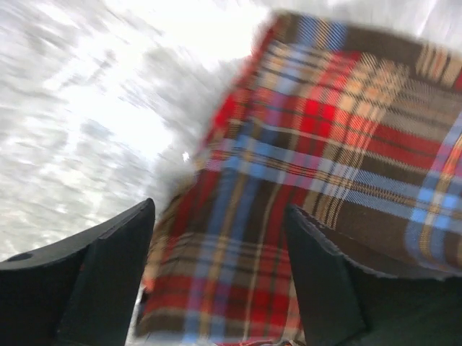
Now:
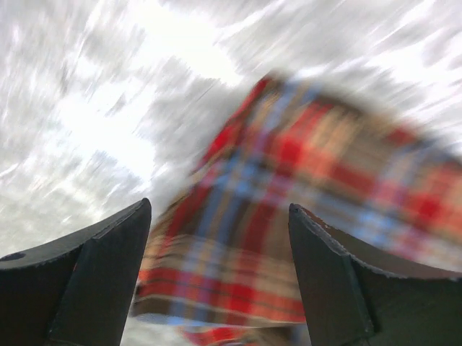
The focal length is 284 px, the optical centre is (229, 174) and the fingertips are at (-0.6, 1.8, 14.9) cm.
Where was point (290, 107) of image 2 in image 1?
[310, 59]
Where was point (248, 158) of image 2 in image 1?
[262, 130]
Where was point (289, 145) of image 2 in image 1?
[313, 110]
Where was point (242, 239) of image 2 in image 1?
[261, 233]
